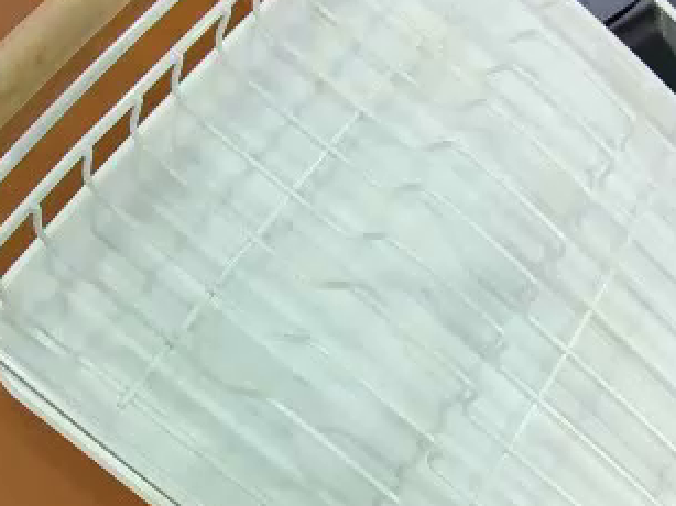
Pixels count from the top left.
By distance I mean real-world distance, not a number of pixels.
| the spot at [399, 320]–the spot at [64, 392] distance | 132 mm. |
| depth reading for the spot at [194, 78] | 318 mm. |
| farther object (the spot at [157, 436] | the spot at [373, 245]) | The spot at [373, 245]. |
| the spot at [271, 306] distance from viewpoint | 302 mm. |
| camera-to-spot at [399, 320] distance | 315 mm. |
